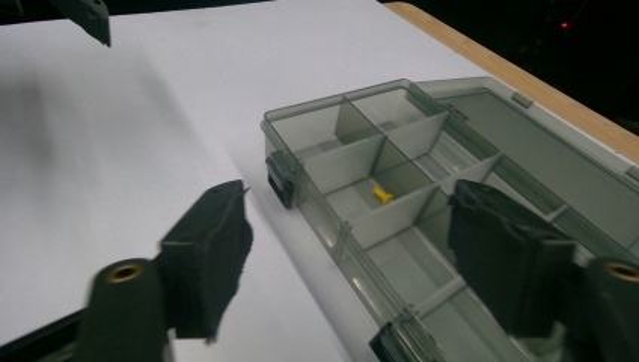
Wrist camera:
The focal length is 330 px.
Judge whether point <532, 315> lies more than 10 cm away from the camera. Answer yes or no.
No.

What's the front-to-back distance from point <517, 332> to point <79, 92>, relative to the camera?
The front-to-back separation from point <517, 332> back to point <79, 92> is 20.2 cm.

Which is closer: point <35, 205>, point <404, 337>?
Comparing point <35, 205> and point <404, 337>, the smaller distance from the camera belongs to point <404, 337>.

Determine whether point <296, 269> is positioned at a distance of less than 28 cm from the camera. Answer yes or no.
Yes.

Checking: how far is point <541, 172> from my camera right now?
From the look of it, point <541, 172> is 27.5 cm from the camera.

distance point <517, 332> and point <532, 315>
In the real scene, point <517, 332> and point <532, 315> are separated by 0.5 cm, point to point.

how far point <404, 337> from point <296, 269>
The distance from point <404, 337> to point <296, 269> is 7.4 cm.

